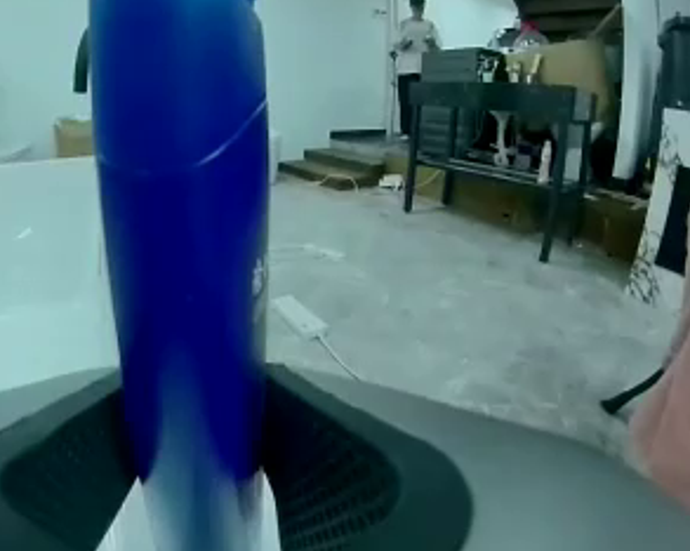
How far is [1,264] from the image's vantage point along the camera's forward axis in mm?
735

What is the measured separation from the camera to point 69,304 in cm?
85.9

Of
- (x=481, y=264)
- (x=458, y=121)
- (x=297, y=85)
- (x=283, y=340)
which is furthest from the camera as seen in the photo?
(x=297, y=85)

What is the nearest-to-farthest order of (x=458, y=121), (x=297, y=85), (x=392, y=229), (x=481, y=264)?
(x=481, y=264)
(x=392, y=229)
(x=458, y=121)
(x=297, y=85)

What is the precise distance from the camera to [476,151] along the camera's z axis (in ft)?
8.14

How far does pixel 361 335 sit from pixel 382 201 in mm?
1714

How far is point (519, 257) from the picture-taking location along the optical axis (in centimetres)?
195.2

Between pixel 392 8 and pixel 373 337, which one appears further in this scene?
pixel 392 8

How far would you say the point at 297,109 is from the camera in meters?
3.47

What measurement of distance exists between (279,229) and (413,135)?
107.7cm

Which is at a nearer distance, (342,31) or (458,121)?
(458,121)

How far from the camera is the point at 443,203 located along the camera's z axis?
2.77 metres

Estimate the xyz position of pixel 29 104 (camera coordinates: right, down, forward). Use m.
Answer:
(-2.397, -1.277, 1.794)

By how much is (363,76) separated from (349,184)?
173.1 cm

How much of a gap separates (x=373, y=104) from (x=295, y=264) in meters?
3.21

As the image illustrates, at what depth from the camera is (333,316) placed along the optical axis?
1305 millimetres

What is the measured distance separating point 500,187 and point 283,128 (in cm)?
215.2

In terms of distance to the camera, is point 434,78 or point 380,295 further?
point 434,78

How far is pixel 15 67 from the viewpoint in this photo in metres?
1.59

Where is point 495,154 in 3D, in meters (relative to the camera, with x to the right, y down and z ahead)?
(0.998, -0.720, 2.280)

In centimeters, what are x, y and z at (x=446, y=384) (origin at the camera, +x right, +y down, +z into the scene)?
(28.8, 30.5, 106.1)

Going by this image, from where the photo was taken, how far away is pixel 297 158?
3734 mm

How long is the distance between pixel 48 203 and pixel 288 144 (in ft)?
10.01
